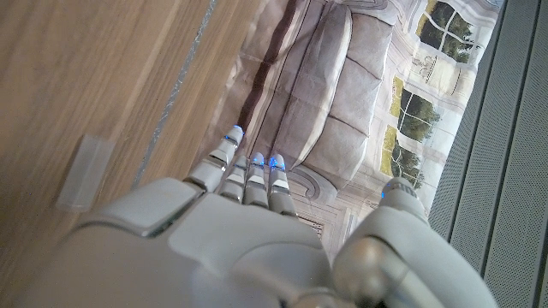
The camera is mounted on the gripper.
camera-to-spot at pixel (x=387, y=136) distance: 61 centimetres
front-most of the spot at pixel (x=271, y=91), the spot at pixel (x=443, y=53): the spot at pixel (x=271, y=91)
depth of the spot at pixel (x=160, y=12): 20 centimetres
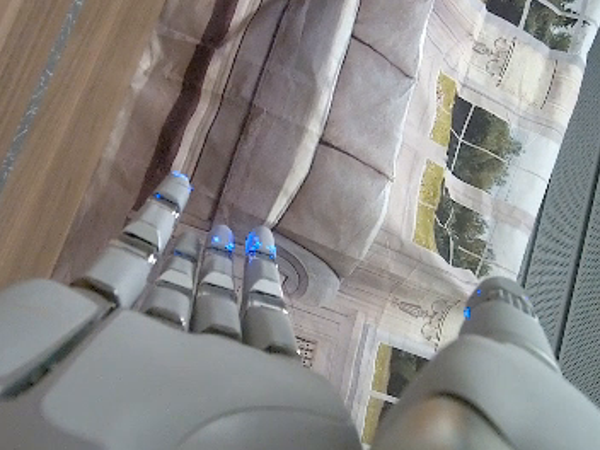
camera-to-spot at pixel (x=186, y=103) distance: 59 centimetres
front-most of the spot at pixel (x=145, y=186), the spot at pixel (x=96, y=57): the spot at pixel (x=96, y=57)
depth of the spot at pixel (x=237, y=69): 61 centimetres
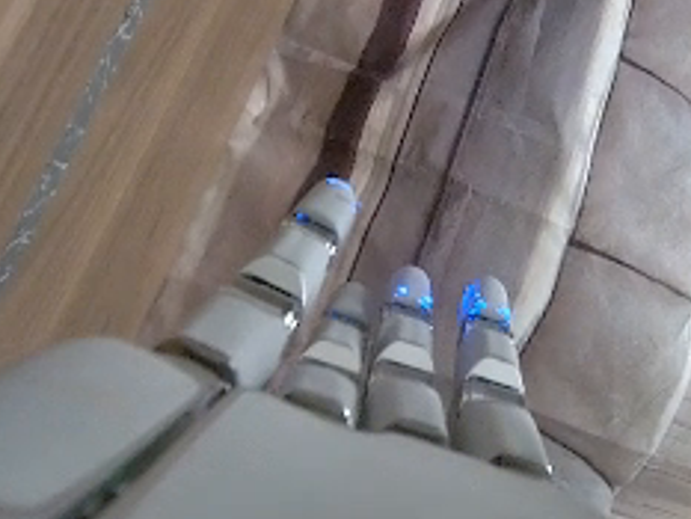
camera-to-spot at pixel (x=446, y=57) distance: 61 centimetres
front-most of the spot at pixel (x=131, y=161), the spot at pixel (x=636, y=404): the spot at pixel (x=131, y=161)
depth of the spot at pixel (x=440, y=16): 63 centimetres
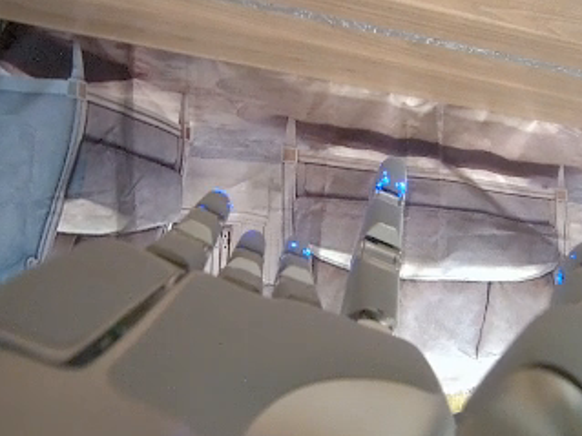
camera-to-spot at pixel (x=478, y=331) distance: 73 centimetres
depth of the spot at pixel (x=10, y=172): 64 centimetres
